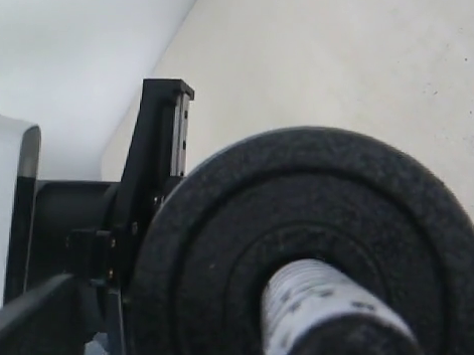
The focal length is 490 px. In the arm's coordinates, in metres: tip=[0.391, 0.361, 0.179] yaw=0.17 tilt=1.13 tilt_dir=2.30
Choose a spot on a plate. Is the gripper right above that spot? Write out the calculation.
Plate: pixel (212, 259)
Where the gripper would land: (289, 312)
Gap right in the image ≈ -0.002 m
Gap up in the image ≈ 0.008 m
Image right, in the arm's axes = (cos(yaw), sin(yaw)) = (cos(0.17), sin(0.17)) = (0.986, 0.169)
Image up, in the arm's axes = (-sin(yaw), cos(yaw)) = (-0.169, 0.986)
Move = gap right × image right + gap up × image up = -0.002 × (0.986, 0.169) + 0.008 × (-0.169, 0.986) = (-0.003, 0.008) m
Target = tip + move = (0.391, 0.361) + (-0.003, 0.008) = (0.388, 0.369) m
Length of the move = √((-0.003)² + 0.008²) = 0.009 m
Lined up (within 0.02 m)? 0.009 < 0.02, so yes
